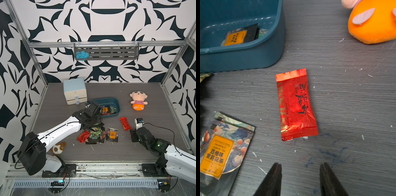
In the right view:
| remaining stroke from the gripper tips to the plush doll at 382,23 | 0.132 m. |
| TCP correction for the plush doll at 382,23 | 0.112 m to the right, 0.110 m up. |
